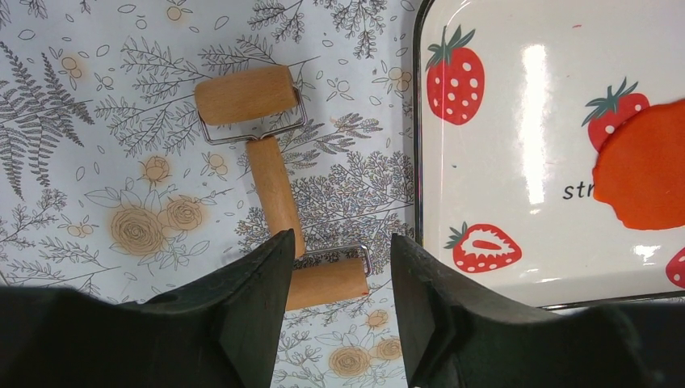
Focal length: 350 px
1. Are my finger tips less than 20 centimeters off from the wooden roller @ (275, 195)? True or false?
True
